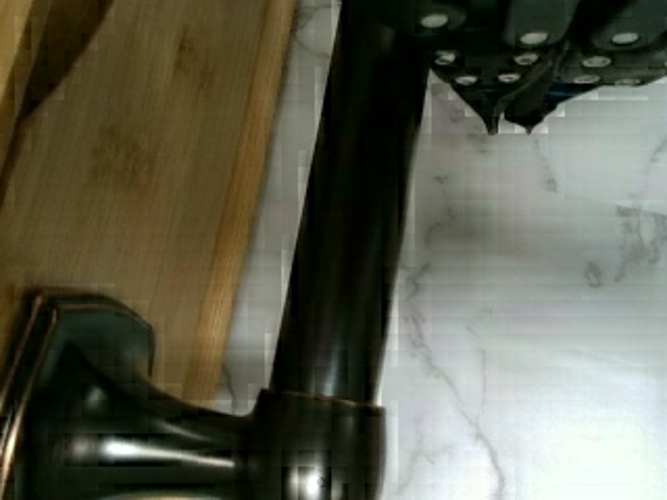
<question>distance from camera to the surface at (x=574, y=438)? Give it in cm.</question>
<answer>16.8 cm</answer>
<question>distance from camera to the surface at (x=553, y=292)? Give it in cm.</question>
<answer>17.8 cm</answer>
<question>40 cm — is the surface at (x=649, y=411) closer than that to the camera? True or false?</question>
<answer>true</answer>
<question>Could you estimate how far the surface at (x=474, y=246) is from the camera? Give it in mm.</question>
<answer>185 mm</answer>
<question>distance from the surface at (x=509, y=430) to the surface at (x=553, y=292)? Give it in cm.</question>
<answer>4.0 cm</answer>
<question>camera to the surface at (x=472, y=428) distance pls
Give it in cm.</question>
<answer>17.3 cm</answer>
